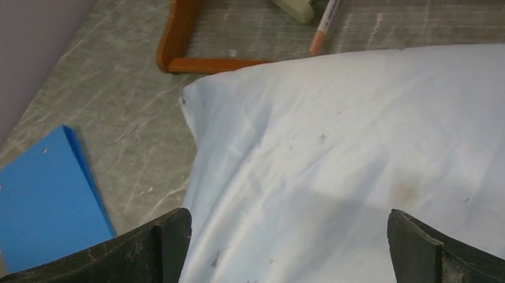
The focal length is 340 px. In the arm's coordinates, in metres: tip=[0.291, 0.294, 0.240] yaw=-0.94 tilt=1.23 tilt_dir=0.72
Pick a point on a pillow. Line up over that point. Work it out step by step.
Pillow: at (462, 134)
Where the gripper would land: (319, 242)
Gap right in the picture ≈ 0.088 m
Gap up in the picture ≈ 0.057 m
Picture right, in the arm's axes = (cos(yaw), sin(yaw)) = (cos(-0.94), sin(-0.94)) = (0.590, -0.808)
Picture up, in the arm's axes = (-sin(yaw), cos(yaw)) = (0.808, 0.590)
Move = gap right × picture right + gap up × picture up = 0.088 × (0.590, -0.808) + 0.057 × (0.808, 0.590) = (0.098, -0.037) m
Target = tip + move = (0.291, 0.294) + (0.098, -0.037) = (0.389, 0.257) m
Distance to move = √(0.098² + (-0.037)²) = 0.105 m
Lined up before moving (within 0.02 m)? 0.105 ≥ 0.02, so no
